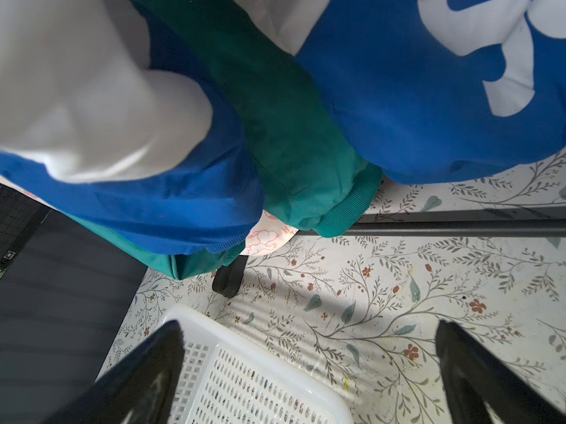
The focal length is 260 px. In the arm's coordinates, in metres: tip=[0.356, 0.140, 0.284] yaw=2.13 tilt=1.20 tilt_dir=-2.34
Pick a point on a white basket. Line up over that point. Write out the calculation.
White basket: pixel (238, 384)
Spot straight below the gripper: (445, 384)
Gap right in the picture ≈ -0.296 m
Gap up in the picture ≈ 0.005 m
Picture right, in the arm's axes = (cos(yaw), sin(yaw)) = (cos(2.13), sin(2.13)) = (-0.531, 0.848)
Picture up, in the arm's axes = (-sin(yaw), cos(yaw)) = (-0.848, -0.531)
Move = gap right * picture right + gap up * picture up = -0.296 * (-0.531, 0.848) + 0.005 * (-0.848, -0.531) = (0.153, -0.254) m
Target = tip + move = (0.356, 0.140) + (0.153, -0.254) = (0.509, -0.114) m
Distance to move = sqrt(0.153^2 + (-0.254)^2) = 0.297 m
Already lined up (within 0.02 m)? 0.297 >= 0.02, so no
